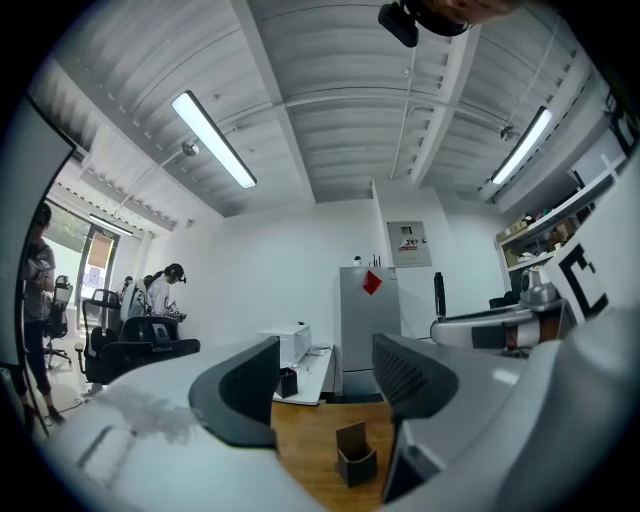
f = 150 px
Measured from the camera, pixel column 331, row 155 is 5.0 feet away.
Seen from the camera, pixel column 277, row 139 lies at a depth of 4.3 feet.
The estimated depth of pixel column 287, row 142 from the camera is 3.9 feet.
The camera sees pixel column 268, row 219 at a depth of 6.9 feet.
